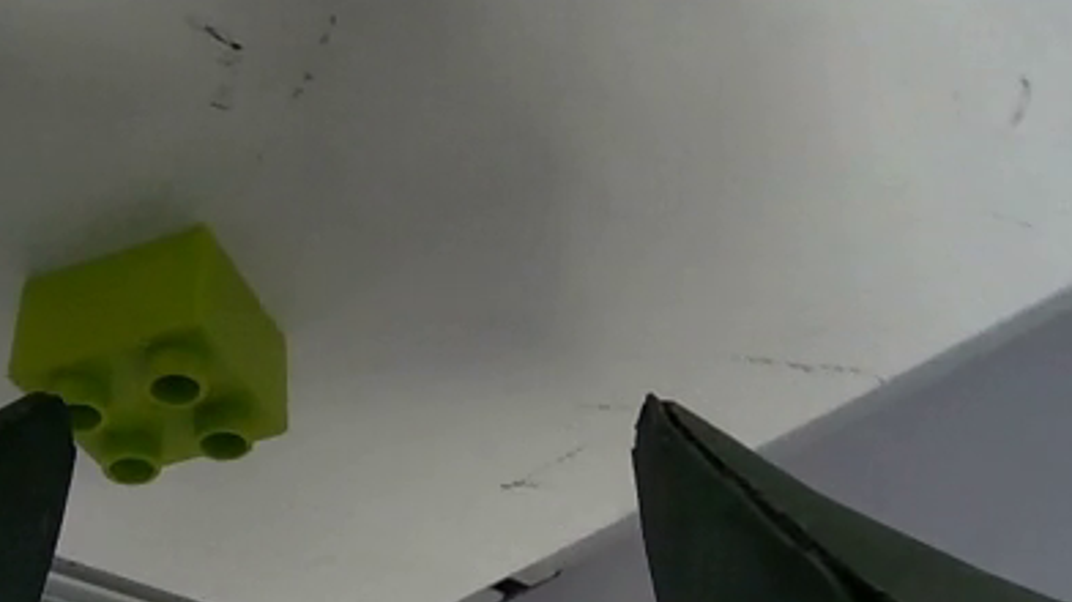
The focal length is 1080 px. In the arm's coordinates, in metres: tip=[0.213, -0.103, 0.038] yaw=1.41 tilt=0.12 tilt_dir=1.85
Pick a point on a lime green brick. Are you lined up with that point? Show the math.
Lime green brick: at (162, 354)
Going straight down, the gripper lands at: (331, 244)
Error right in the image ≈ -0.026 m
Error up in the image ≈ 0.000 m
Image right, in the arm's axes = (cos(yaw), sin(yaw)) = (cos(1.41), sin(1.41)) = (0.160, 0.987)
Image up, in the arm's axes = (-sin(yaw), cos(yaw)) = (-0.987, 0.160)
Move = error right × image right + error up × image up = -0.026 × (0.160, 0.987) + 0.000 × (-0.987, 0.160) = (-0.004, -0.026) m
Goal = tip + move = (0.213, -0.103) + (-0.004, -0.026) = (0.209, -0.129) m
Distance to move = √((-0.004)² + (-0.026)²) = 0.026 m
Lined up (within 0.02 m)? 0.026 ≥ 0.02, so no
